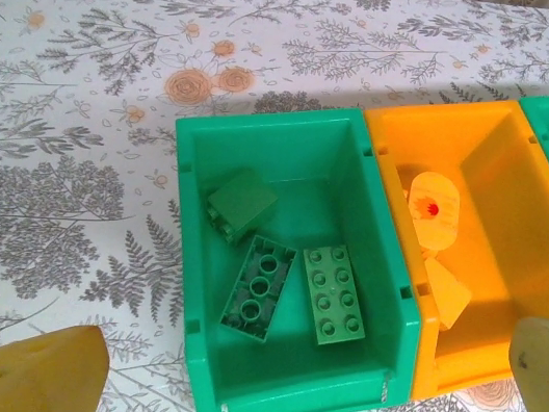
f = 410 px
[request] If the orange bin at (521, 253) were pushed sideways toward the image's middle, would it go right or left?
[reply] left
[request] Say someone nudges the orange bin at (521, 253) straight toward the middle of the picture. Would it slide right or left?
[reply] left
